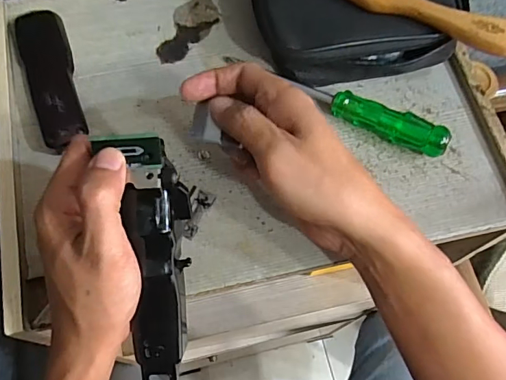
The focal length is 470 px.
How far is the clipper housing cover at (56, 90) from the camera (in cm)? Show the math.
Opposite edges: (29, 12), (67, 146)
Physical size: about 11.6 cm
Size in the image = sqrt((67 - 29)^2 + (146 - 12)^2) = 139 px
Distance from the camera = focal length * physical size / size in the image = 470 * 11.6 / 139 = 39.2 cm
